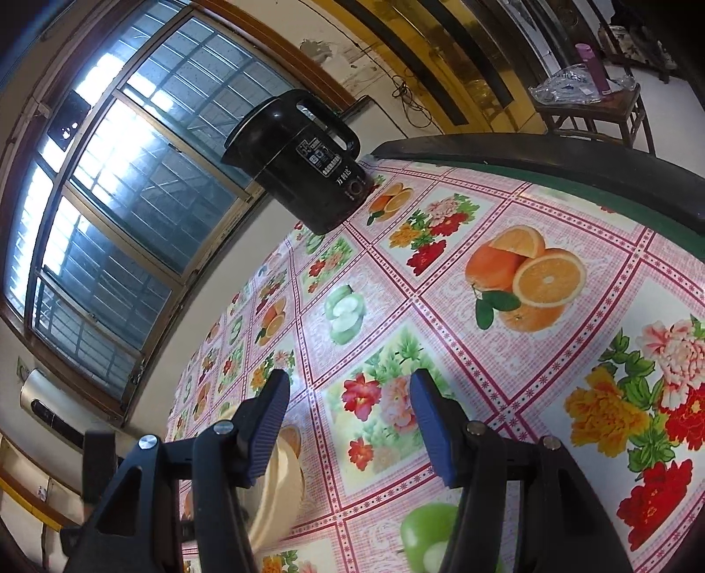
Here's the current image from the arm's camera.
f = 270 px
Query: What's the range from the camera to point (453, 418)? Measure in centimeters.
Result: 8.1
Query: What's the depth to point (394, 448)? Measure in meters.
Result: 0.145
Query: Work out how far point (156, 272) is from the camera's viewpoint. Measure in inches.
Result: 48.1
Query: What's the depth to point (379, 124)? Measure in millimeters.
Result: 1113
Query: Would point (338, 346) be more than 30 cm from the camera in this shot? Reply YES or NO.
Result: NO.
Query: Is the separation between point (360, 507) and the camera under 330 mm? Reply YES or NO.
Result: YES.
